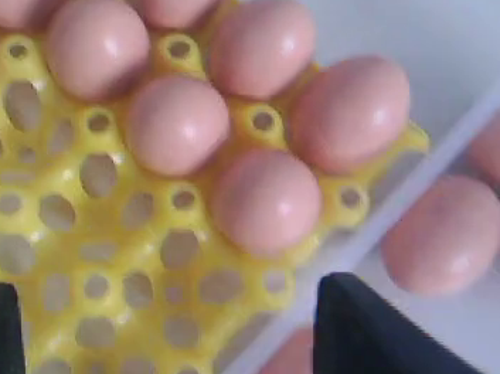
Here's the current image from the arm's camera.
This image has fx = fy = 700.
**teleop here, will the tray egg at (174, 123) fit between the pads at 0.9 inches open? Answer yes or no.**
No.

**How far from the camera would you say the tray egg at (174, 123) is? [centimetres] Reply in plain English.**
In camera coordinates, the tray egg at (174, 123) has a depth of 26.2 centimetres.

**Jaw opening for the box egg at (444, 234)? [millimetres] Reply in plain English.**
To fit around the box egg at (444, 234), the fingers should spread 36 millimetres.

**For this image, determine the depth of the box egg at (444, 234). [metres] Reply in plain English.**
The box egg at (444, 234) is at a depth of 0.278 metres.

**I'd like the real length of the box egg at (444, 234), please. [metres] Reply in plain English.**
Lengthwise, the box egg at (444, 234) comes in at around 0.054 metres.

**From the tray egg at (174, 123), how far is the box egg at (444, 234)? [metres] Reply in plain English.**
Measured point to point, the tray egg at (174, 123) and the box egg at (444, 234) are 0.117 metres apart.

